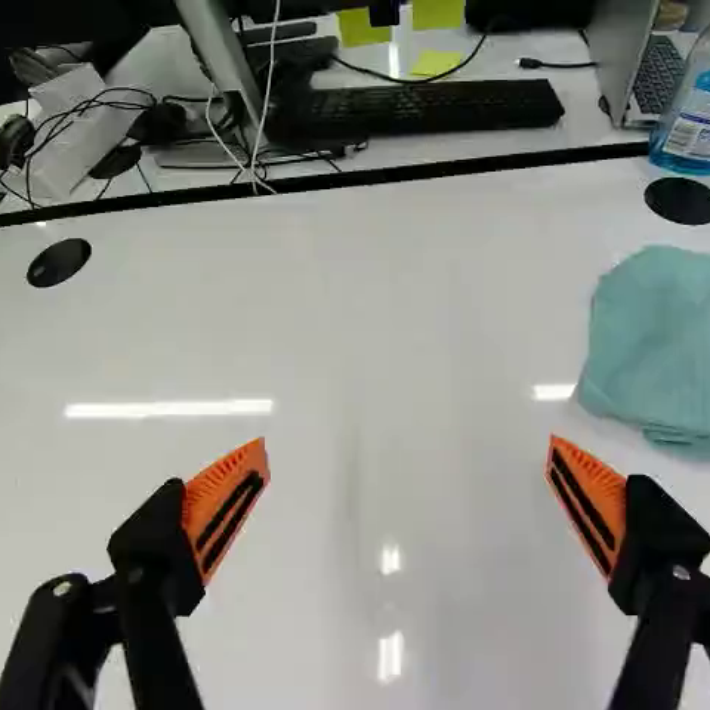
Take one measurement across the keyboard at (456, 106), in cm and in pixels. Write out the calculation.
Real span ≈ 43.5 cm
Opposite edges: (268, 118), (558, 100)
Apparent span = √((558 − 268)² + (118 − 100)²) = 291 px
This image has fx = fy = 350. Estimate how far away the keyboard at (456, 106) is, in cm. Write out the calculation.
Distance = focal length × real span ÷ apparent span = 350 × 43.5 ÷ 291 = 52.3 cm
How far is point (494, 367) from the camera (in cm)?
34.9
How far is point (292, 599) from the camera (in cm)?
26.8
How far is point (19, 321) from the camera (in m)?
0.43
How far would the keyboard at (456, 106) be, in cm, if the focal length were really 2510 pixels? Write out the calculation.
Distance = focal length × real span ÷ apparent span = 2510 × 43.5 ÷ 291 = 375.2 cm
